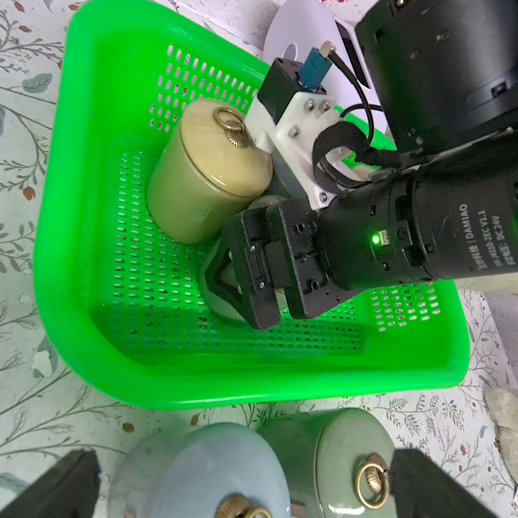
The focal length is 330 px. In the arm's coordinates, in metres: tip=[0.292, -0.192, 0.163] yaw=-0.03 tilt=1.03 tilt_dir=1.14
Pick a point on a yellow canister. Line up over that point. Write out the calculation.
Yellow canister: pixel (212, 174)
Where the gripper would land: (161, 458)
Gap right in the image ≈ 0.013 m
Gap up in the image ≈ 0.162 m
Image right, in the arm's axes = (cos(yaw), sin(yaw)) = (cos(-0.03), sin(-0.03)) = (1.000, -0.030)
Image up, in the arm's axes = (-sin(yaw), cos(yaw)) = (0.030, 1.000)
Move = gap right · image right + gap up · image up = 0.013 · (1.000, -0.030) + 0.162 · (0.030, 1.000) = (0.018, 0.162) m
New position = tip + move = (0.292, -0.192) + (0.018, 0.162) = (0.310, -0.030) m
Distance to move = √(0.018² + 0.162²) = 0.163 m
Lined up already (within 0.02 m)? 0.163 ≥ 0.02, so no
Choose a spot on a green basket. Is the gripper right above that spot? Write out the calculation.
Green basket: pixel (134, 330)
Where the gripper would land: (161, 458)
Gap right in the image ≈ -0.005 m
Gap up in the image ≈ 0.079 m
Image right, in the arm's axes = (cos(yaw), sin(yaw)) = (cos(-0.03), sin(-0.03)) = (1.000, -0.030)
Image up, in the arm's axes = (-sin(yaw), cos(yaw)) = (0.030, 1.000)
Move = gap right · image right + gap up · image up = -0.005 · (1.000, -0.030) + 0.079 · (0.030, 1.000) = (-0.003, 0.079) m
New position = tip + move = (0.292, -0.192) + (-0.003, 0.079) = (0.289, -0.113) m
Distance to move = √((-0.003)² + 0.079²) = 0.079 m
Lined up (within 0.02 m)? 0.079 ≥ 0.02, so no
